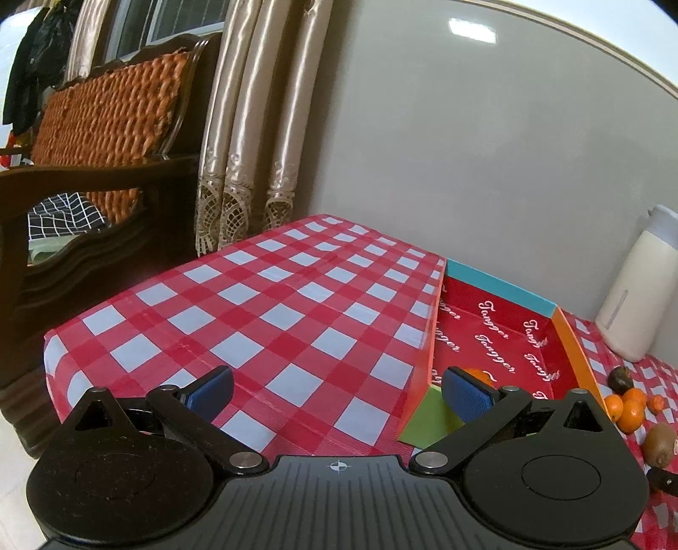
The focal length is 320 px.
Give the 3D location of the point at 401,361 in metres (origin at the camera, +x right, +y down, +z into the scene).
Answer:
(0.054, 0.059, 0.265)

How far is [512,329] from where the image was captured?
35.3cm

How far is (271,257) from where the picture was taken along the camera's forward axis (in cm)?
38.5

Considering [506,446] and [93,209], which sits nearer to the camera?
[506,446]

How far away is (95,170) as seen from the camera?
38.9cm

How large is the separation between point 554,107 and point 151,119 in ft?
2.714

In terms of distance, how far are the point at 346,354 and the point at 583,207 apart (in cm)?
50.0

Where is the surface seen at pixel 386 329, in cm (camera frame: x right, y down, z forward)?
(4.7, 3.5, 30.4)

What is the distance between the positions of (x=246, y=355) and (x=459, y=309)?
26.0 cm

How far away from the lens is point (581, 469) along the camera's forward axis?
0.045m

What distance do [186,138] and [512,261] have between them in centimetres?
71.4

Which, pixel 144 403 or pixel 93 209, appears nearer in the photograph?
pixel 144 403

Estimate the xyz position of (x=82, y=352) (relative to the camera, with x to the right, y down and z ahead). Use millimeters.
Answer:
(-193, 45, 180)

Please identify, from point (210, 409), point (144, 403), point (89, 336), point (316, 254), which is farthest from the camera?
point (316, 254)

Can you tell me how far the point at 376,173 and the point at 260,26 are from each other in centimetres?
37.0

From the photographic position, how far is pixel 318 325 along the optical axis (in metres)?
0.285

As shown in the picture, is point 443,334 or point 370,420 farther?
point 443,334

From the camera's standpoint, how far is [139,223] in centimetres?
59.1

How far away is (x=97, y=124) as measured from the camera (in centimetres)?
67.5

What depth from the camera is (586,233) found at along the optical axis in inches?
17.09

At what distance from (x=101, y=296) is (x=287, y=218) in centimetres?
42.5

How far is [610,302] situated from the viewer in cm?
38.4

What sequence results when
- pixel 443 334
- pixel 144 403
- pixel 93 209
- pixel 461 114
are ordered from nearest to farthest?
pixel 144 403, pixel 443 334, pixel 461 114, pixel 93 209
